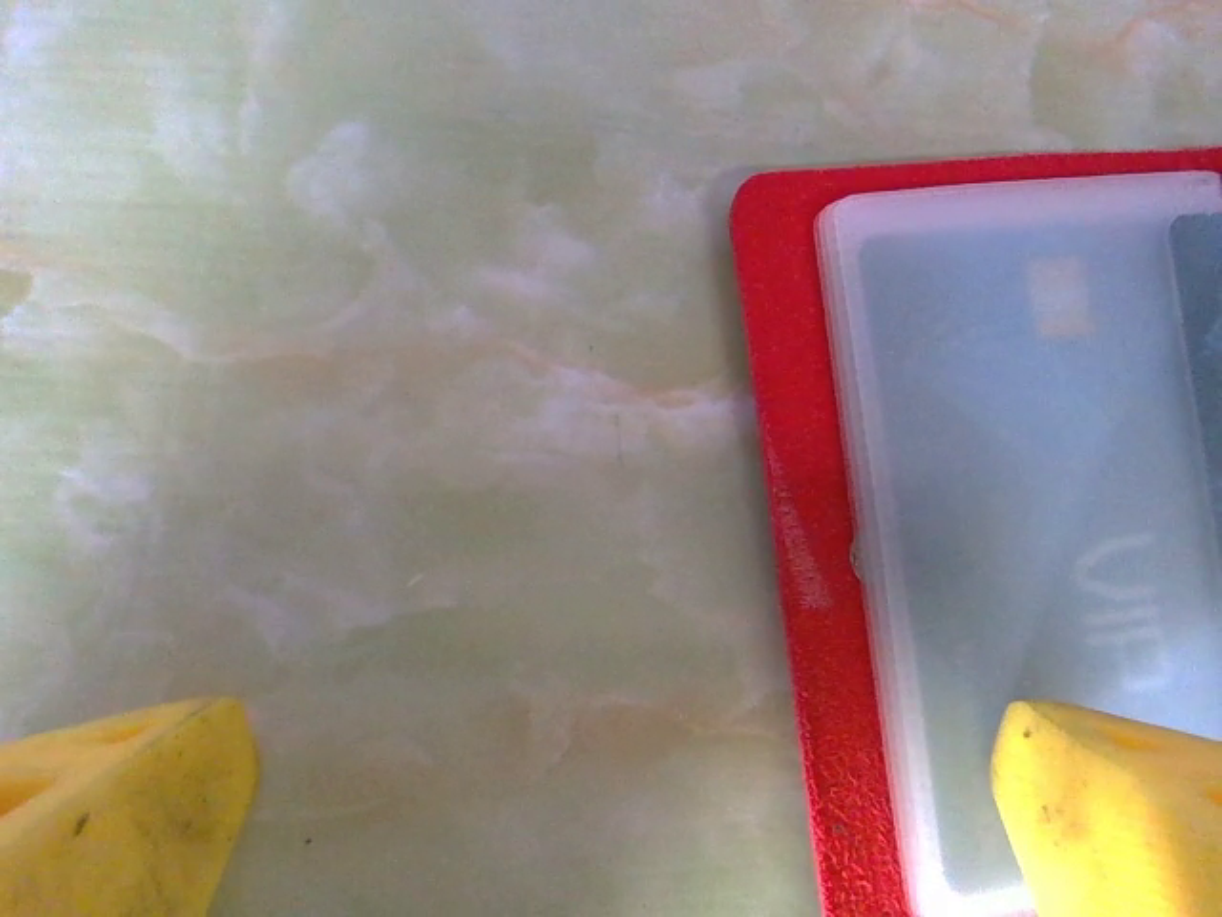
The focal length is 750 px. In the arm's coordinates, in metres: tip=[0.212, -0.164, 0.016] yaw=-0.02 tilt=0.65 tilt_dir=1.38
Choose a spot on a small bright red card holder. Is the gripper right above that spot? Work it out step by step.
Small bright red card holder: pixel (778, 205)
Going straight down, the gripper lands at: (614, 685)
Offset right in the picture ≈ 0.021 m
Offset up in the picture ≈ 0.066 m
Picture right, in the arm's axes = (cos(yaw), sin(yaw)) = (cos(-0.02), sin(-0.02)) = (1.000, -0.020)
Picture up, in the arm's axes = (-sin(yaw), cos(yaw)) = (0.020, 1.000)
Move = offset right * picture right + offset up * picture up = 0.021 * (1.000, -0.020) + 0.066 * (0.020, 1.000) = (0.022, 0.066) m
Goal = tip + move = (0.212, -0.164) + (0.022, 0.066) = (0.234, -0.098) m
Distance to move = sqrt(0.022^2 + 0.066^2) = 0.070 m
Lined up (within 0.02 m)? 0.070 >= 0.02, so no
